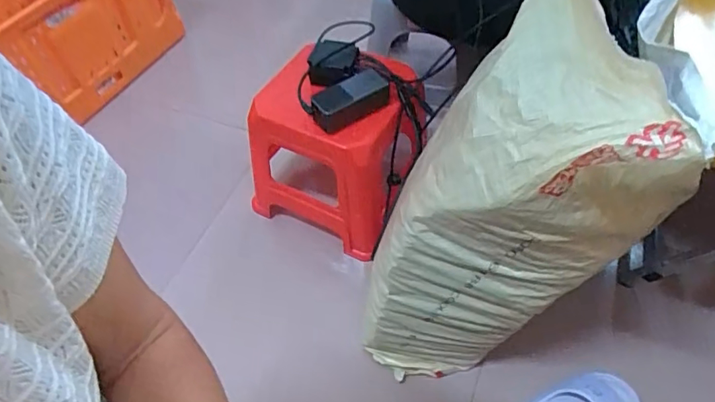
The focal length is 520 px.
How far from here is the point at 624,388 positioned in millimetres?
819

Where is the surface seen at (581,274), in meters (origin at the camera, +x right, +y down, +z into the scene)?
(0.256, 0.084, 0.592)

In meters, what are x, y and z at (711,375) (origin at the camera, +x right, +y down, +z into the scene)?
(0.622, 0.308, 0.907)

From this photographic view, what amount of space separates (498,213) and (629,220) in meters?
0.15

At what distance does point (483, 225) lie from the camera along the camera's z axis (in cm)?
55.7

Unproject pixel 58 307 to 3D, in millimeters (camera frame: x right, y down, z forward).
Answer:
(-143, 51, 247)

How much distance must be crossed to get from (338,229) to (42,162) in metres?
0.76

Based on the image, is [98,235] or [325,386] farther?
[325,386]

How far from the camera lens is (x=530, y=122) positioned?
0.49 metres

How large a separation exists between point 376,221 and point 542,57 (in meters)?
0.47

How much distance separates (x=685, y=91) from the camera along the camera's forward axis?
54.7cm

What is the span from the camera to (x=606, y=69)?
18.21 inches

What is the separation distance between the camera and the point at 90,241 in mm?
264

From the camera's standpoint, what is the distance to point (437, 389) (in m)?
0.86

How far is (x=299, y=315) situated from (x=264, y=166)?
344 mm

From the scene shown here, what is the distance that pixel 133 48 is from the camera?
1157 mm

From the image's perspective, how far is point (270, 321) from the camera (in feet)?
3.71

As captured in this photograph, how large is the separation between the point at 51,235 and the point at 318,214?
0.73 m

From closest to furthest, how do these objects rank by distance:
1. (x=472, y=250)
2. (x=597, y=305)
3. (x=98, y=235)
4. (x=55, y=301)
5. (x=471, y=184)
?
(x=55, y=301), (x=98, y=235), (x=471, y=184), (x=472, y=250), (x=597, y=305)

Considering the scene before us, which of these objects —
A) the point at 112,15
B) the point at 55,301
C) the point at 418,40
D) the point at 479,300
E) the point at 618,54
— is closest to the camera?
the point at 55,301

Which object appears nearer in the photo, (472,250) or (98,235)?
(98,235)

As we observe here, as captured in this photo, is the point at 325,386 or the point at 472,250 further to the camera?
the point at 325,386

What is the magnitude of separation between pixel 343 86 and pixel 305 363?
22.80 inches
